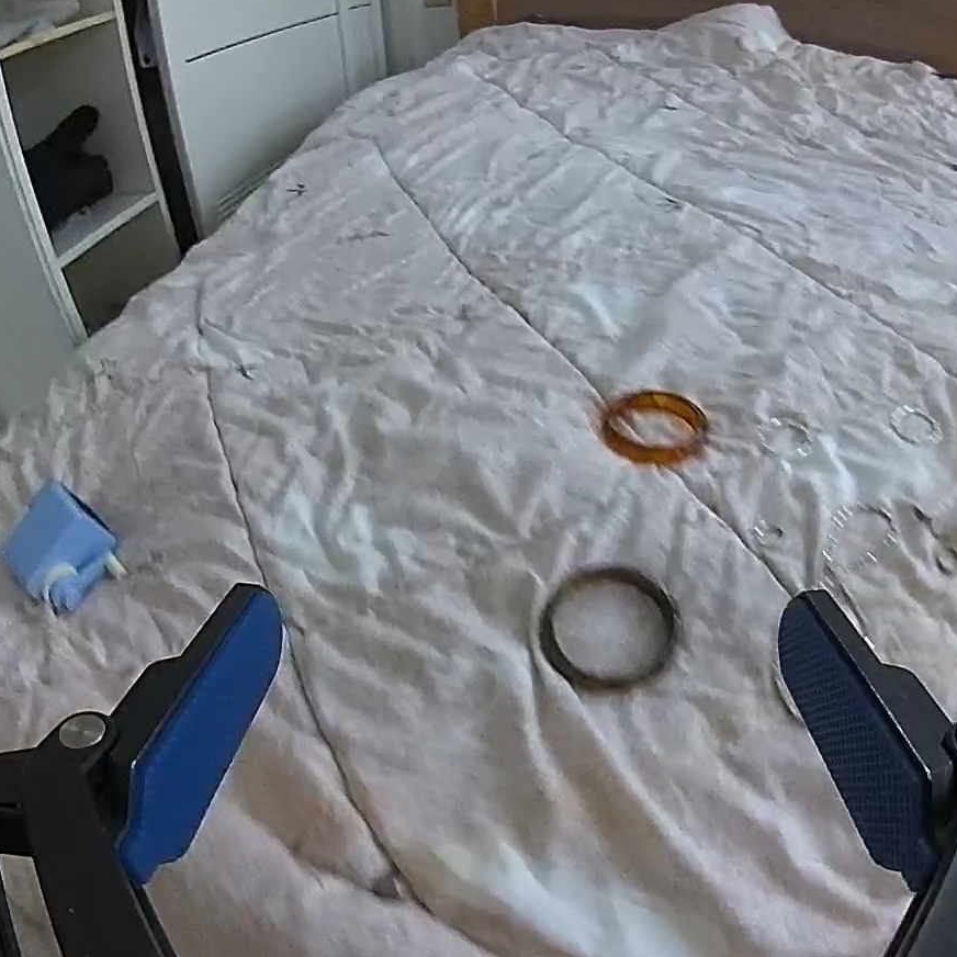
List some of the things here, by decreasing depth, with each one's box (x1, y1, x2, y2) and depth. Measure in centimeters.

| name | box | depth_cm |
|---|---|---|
| amber bangle | [600, 390, 709, 466] | 46.7 |
| silver ring | [889, 405, 944, 447] | 46.2 |

